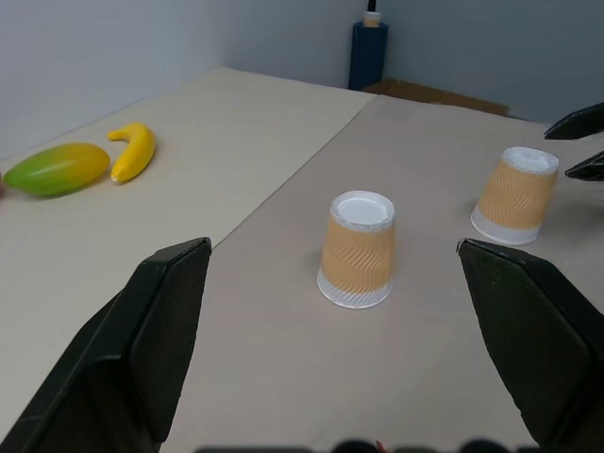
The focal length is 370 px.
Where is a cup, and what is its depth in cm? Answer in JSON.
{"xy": [357, 261], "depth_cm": 29.8}
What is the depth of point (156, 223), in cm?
41.9
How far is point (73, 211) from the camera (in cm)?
43.7
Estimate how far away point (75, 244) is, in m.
0.391
